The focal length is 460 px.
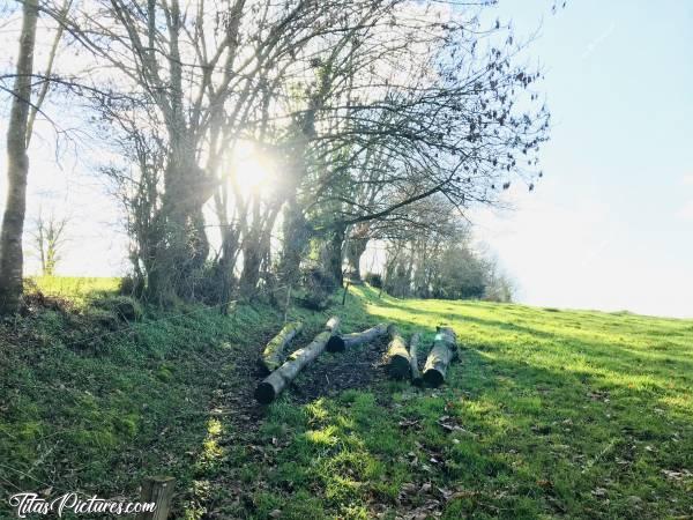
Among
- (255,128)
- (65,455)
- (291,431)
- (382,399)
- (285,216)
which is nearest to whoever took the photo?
(65,455)

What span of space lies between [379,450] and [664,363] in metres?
10.2

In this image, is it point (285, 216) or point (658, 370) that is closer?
point (658, 370)

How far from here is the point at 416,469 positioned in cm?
658

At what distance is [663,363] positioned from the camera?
12812mm

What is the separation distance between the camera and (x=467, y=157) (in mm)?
10547

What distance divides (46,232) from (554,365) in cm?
2719

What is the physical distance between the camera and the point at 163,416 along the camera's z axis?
7.59m

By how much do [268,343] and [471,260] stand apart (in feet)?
146

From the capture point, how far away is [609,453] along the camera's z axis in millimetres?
7039

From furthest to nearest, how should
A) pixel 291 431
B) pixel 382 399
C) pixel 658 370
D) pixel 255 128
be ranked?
1. pixel 255 128
2. pixel 658 370
3. pixel 382 399
4. pixel 291 431

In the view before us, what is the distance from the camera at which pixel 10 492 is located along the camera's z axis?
4.90 meters

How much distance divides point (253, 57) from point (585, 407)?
401 inches

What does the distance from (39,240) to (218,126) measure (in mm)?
19829

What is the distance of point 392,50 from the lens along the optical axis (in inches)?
453

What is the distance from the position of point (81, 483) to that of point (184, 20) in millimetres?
10087

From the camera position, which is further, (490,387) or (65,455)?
(490,387)

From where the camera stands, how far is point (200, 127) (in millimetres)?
11445

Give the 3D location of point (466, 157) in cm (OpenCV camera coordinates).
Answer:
(276, -236, 1055)

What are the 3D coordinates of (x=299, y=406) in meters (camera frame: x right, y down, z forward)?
(-0.90, 2.80, 8.75)

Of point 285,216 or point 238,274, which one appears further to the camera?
point 285,216

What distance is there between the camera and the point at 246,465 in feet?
21.0

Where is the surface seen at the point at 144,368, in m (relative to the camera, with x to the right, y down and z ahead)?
(-3.98, 2.13, 9.01)
